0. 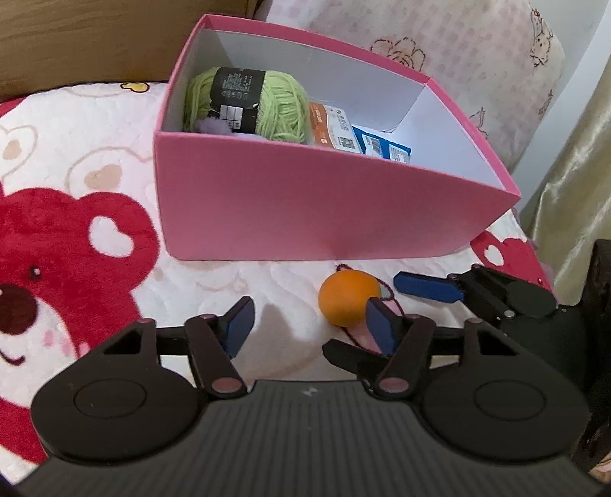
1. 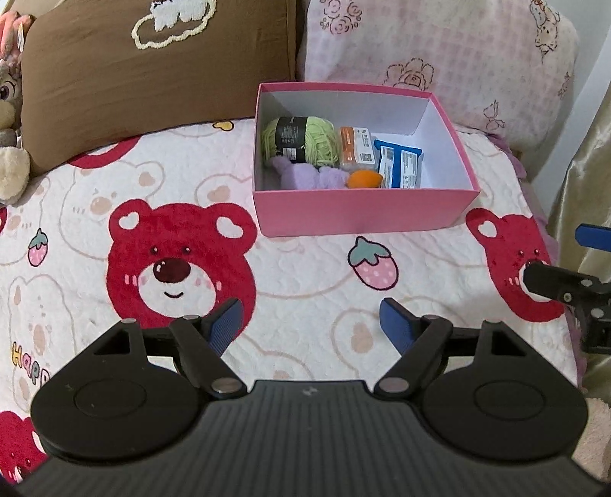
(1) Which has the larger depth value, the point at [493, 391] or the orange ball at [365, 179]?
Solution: orange ball at [365, 179]
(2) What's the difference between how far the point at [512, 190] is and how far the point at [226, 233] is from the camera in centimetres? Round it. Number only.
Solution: 6
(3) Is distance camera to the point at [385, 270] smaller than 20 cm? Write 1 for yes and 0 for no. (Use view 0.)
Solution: 0
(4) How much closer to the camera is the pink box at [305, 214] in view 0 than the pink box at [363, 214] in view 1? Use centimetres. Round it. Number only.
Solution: 18
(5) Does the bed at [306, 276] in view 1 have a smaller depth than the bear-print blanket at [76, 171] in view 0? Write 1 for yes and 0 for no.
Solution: 0
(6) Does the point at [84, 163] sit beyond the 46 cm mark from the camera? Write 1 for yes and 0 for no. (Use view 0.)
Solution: 0
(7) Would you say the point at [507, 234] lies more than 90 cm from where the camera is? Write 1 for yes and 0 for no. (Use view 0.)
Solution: 0
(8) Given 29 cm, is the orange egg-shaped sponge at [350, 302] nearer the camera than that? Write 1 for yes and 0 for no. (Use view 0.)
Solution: 1
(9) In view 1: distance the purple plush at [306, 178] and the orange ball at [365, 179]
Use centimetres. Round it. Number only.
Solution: 8
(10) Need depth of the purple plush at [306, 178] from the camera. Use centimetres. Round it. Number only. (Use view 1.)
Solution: 38
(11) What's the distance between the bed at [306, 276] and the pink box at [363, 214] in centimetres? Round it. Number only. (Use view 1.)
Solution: 11
